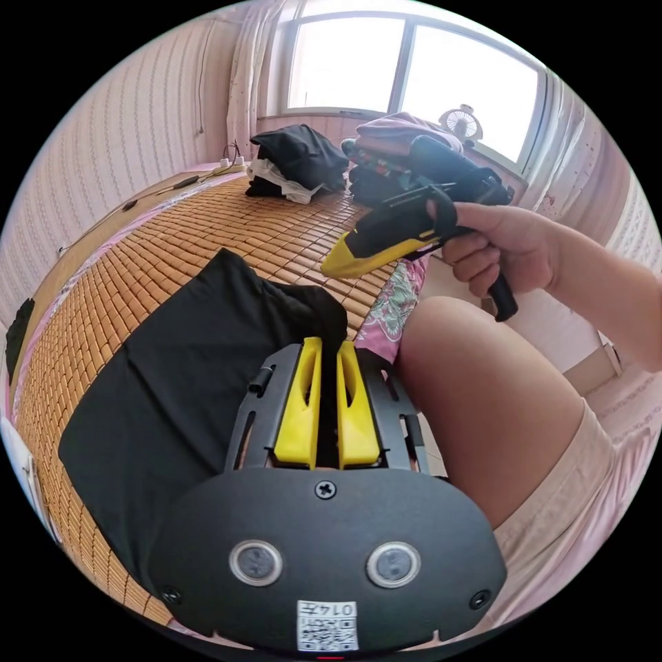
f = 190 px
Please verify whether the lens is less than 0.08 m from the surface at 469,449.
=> No.
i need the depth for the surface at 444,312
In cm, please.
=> Approximately 22.1 cm.
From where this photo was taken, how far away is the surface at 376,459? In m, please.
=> Approximately 0.060 m.
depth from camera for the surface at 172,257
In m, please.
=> Approximately 0.310 m.
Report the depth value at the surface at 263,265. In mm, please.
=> Approximately 297 mm.
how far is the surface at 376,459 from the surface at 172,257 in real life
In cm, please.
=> Approximately 48.6 cm.
